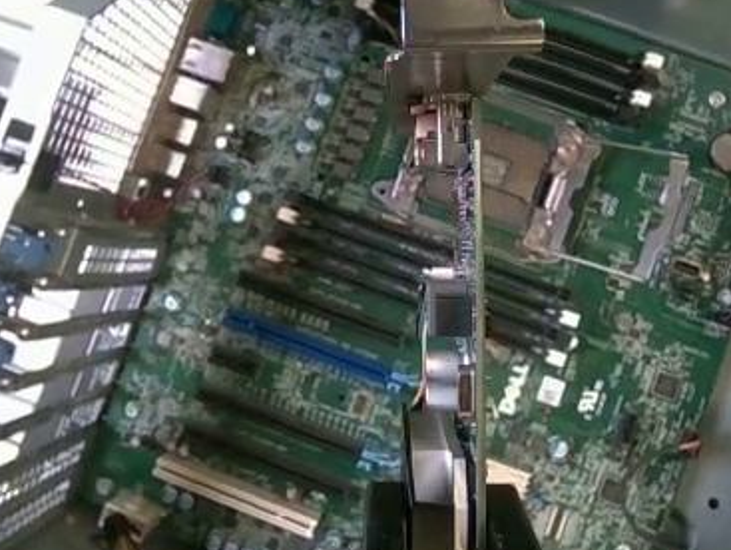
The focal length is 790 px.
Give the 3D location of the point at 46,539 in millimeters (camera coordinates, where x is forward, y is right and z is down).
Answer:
(381, -150, 123)

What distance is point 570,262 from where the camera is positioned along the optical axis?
1.287 feet

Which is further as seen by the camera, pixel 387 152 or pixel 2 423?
pixel 387 152

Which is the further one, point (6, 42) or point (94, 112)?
point (6, 42)

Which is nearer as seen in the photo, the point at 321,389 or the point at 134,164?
the point at 134,164

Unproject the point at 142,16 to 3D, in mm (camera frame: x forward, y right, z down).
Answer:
(322, -94, -108)

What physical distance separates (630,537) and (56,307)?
28.6 centimetres

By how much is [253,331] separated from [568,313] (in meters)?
0.155

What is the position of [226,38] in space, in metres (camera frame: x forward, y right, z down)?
(0.402, -0.073, -0.123)

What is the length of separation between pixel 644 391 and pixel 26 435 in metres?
0.284

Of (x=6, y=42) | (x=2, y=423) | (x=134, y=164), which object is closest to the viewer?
(x=2, y=423)

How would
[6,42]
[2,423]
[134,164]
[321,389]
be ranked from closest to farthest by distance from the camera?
[2,423], [134,164], [321,389], [6,42]

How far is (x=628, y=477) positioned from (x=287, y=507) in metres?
0.166

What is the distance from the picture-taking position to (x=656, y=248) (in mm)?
339

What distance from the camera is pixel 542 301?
15.42 inches

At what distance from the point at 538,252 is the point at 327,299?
109mm

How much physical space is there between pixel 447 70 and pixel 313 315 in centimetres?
28.3

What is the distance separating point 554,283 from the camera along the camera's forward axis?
1.289 feet

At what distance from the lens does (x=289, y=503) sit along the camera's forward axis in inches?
15.95

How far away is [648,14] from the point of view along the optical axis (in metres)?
0.359

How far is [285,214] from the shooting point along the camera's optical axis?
0.388 m

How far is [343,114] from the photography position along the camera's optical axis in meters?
0.404

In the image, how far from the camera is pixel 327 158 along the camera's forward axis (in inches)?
15.95
